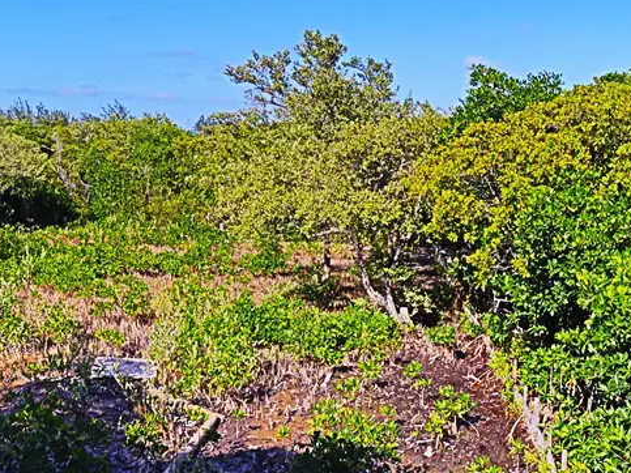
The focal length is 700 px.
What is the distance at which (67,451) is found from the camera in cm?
606

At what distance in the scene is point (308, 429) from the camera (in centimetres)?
888

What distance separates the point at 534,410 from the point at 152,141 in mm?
23532

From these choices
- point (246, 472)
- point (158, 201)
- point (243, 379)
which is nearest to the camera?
point (246, 472)

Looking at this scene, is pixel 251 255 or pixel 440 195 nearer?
pixel 440 195

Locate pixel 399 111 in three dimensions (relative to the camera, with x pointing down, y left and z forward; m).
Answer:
(-3.30, -2.19, 18.69)

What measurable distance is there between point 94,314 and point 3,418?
6.68 metres

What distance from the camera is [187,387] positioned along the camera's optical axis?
30.4 feet

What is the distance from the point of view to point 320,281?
15627 millimetres

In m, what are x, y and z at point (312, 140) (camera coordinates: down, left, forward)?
(-1.86, 0.06, 13.56)

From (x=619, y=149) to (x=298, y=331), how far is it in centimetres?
529

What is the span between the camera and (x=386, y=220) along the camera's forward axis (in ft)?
37.5

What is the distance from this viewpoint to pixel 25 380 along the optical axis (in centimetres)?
1006

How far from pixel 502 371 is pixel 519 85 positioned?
8.98m

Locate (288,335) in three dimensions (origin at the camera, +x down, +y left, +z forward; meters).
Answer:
(1.54, 0.44, 10.89)

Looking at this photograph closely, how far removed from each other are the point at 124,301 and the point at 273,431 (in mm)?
5769

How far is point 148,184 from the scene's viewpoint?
28767mm

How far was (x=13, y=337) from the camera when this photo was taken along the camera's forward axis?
35.3ft

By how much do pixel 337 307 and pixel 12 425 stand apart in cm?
826

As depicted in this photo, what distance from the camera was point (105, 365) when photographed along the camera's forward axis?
34.4 feet

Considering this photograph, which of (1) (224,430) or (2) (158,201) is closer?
(1) (224,430)

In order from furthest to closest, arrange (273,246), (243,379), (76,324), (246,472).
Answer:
1. (273,246)
2. (76,324)
3. (243,379)
4. (246,472)
